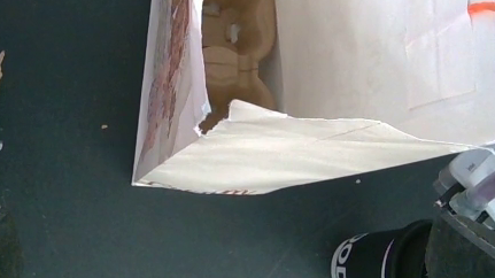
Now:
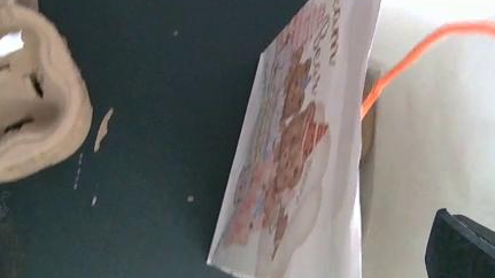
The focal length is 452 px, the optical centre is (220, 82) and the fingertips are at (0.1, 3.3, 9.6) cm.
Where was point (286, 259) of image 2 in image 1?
[175, 127]
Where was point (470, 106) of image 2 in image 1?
out of view
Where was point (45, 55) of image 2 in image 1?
out of view
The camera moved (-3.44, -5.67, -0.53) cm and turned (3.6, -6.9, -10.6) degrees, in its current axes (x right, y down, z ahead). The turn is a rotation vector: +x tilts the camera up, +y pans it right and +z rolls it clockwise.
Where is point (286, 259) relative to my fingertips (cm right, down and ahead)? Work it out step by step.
Same point in image 1: (175, 127)
Lens distortion: small
With the camera's turn undone = (175, 127) rotated by (-3.6, 6.9, 10.6) degrees = (219, 151)
Parallax in y = 151 - 259 = -108 px
Pixels from centre = 151 - 82 = 69 px
Depth = (focal length · move down - pixels from centre · move ahead) / parallax = (452 · (-5.67) - 69 · (-0.53)) / (-108) = (-2562.84 - (-36.57)) / (-108) = -2526.27 / (-108) = 23.4 cm
Right of the camera = (x - centre x) · depth / focal length = (286 - 220) · 23.4 / 452 = 3.4 cm
Down from the camera = (y - centre y) · depth / focal length = (259 - 82) · 23.4 / 452 = 9.2 cm
Offset = (right, down, depth) - fingertips = (3.4, 9.2, 23.4) - (0.1, 3.3, 9.6) = (3.3, 5.9, 13.8) cm
Would the fingertips close on that exact spot? no
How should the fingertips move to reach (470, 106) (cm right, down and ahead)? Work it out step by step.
Same point in image 1: out of view, so can't triangulate
Estimated depth ≈ 30.3 cm
Right of the camera = (x - centre x) · depth / focal length = (470 - 220) · 30.3 / 452 = 16.8 cm
Down from the camera = (y - centre y) · depth / focal length = (106 - 82) · 30.3 / 452 = 1.6 cm
Offset = (right, down, depth) - fingertips = (16.8, 1.6, 30.3) - (0.1, 3.3, 9.6) = (16.7, -1.7, 20.7) cm
Would the fingertips close on that exact spot? no
